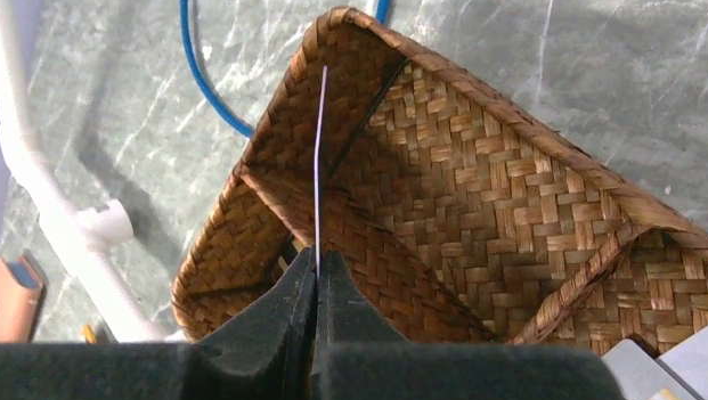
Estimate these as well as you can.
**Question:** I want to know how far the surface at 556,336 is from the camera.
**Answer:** 233 mm

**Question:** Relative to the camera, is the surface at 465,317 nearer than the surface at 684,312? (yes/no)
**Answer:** no

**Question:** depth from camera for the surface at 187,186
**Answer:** 396 mm

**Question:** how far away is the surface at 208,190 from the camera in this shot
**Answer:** 381 mm

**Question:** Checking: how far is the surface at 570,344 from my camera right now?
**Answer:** 229 mm

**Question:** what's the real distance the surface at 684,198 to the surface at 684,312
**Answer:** 47 mm

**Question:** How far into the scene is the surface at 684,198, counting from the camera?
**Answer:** 210 mm

